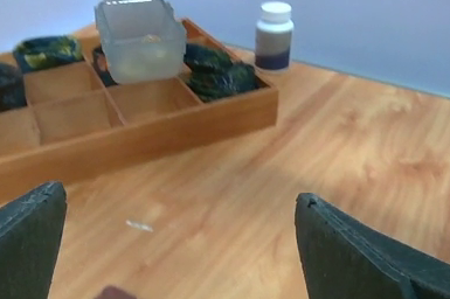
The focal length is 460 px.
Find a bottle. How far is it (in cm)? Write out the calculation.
Location: (275, 26)
Endpoints: (269, 72), (278, 2)
Apparent span = √((278 − 269)² + (72 − 2)²) = 71 px
Physical span ≈ 9.3 cm
Depth = focal length × physical span / apparent span = 460 × 9.3 / 71 = 60.3 cm
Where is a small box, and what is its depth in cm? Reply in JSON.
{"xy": [143, 37], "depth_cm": 17.0}
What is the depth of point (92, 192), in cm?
44.4
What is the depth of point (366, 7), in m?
0.66
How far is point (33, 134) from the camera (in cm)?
50.2
